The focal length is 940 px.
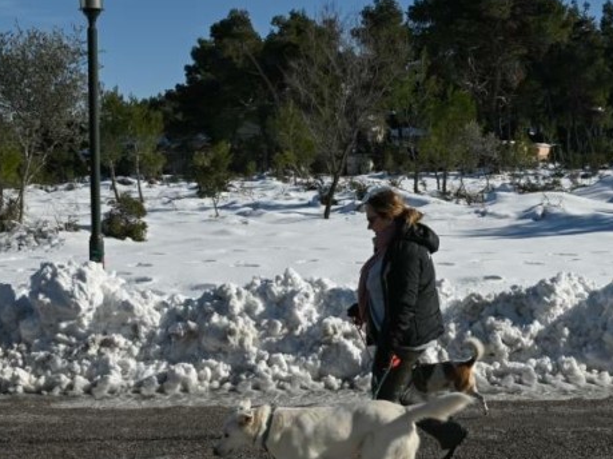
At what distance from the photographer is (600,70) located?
44536mm

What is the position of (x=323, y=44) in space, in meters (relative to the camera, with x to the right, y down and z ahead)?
(0.53, -5.40, 27.78)

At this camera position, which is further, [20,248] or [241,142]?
[241,142]

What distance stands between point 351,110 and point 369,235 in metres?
8.95

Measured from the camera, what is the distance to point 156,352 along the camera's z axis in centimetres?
959

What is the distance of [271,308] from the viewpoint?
983cm

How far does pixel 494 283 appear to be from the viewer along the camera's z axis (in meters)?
12.0

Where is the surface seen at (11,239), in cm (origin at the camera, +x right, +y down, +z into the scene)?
(-555, 19, 1870)

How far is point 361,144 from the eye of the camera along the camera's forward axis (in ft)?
132

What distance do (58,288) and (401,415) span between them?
222 inches

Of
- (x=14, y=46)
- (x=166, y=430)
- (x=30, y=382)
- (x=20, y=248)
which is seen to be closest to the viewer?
(x=166, y=430)

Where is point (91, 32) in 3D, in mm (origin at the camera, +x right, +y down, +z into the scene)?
(-2651, -2455, 12199)

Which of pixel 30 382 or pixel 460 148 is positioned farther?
pixel 460 148

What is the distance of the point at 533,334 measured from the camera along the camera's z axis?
9165 millimetres

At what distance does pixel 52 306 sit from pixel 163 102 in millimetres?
41622

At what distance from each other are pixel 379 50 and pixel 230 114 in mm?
16538

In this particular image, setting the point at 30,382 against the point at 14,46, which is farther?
the point at 14,46

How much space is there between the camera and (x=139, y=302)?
1005 centimetres

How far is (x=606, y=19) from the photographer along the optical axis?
51003 millimetres

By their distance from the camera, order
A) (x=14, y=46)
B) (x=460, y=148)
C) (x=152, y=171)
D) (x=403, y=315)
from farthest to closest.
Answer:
1. (x=152, y=171)
2. (x=460, y=148)
3. (x=14, y=46)
4. (x=403, y=315)

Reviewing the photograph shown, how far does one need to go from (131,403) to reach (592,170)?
32.2 meters

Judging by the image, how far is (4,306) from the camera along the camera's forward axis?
10.1 metres

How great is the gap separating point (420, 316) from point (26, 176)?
1708 centimetres
